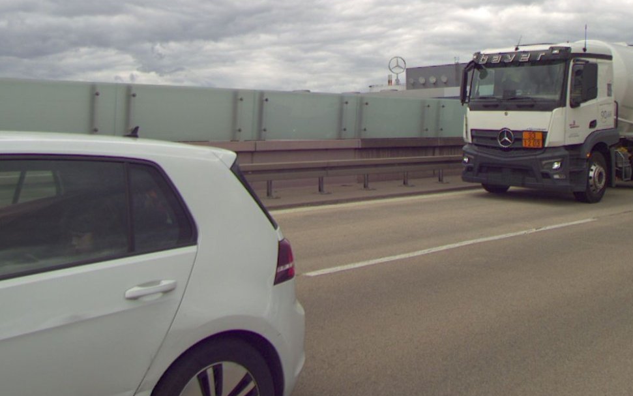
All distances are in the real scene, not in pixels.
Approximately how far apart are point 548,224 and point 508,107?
11.9ft

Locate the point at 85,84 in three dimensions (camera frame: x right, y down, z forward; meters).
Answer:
(-3.88, -1.83, 10.66)

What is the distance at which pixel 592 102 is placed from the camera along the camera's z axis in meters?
12.5

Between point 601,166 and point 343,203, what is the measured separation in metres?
5.19

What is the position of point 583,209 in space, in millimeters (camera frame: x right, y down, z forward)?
(4593, 176, 11417)

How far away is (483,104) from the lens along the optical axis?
13.2 metres

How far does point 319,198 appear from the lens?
12.1 m

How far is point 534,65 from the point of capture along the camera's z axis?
13852 millimetres

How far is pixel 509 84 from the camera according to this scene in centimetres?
1413

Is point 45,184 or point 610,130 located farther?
point 610,130

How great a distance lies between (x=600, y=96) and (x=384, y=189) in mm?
4573

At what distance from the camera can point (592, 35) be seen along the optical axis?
14701mm

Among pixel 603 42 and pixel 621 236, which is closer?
pixel 621 236

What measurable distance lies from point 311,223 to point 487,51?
6154 millimetres

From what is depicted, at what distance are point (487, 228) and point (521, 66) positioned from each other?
5928 millimetres

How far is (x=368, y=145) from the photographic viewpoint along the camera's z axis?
1541cm

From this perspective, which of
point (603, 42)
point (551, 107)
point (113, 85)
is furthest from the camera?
point (603, 42)

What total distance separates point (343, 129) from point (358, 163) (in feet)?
5.48

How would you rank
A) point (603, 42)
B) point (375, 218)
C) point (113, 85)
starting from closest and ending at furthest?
point (375, 218), point (113, 85), point (603, 42)

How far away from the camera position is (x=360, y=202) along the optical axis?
12040mm

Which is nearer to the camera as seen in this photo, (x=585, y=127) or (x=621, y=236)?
(x=621, y=236)

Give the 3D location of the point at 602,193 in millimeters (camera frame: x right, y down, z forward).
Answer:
(5505, -111, 12743)

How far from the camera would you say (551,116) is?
12.2 m
